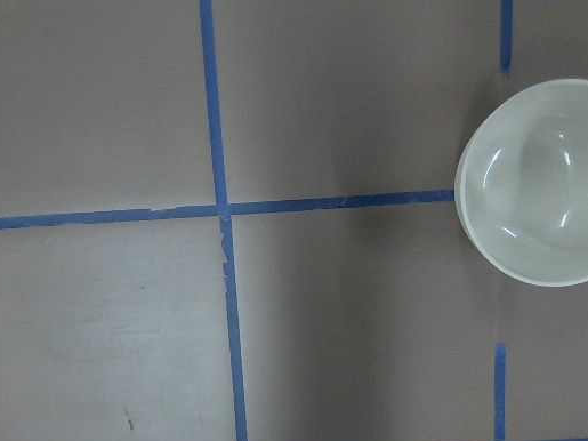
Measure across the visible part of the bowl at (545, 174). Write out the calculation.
Real size: about 15.0 cm
Edges: (544, 82), (544, 285)
Size in the image = 285 - 82 = 203 px
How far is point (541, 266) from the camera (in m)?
0.433
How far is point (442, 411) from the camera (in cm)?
49.1
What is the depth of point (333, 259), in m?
0.466
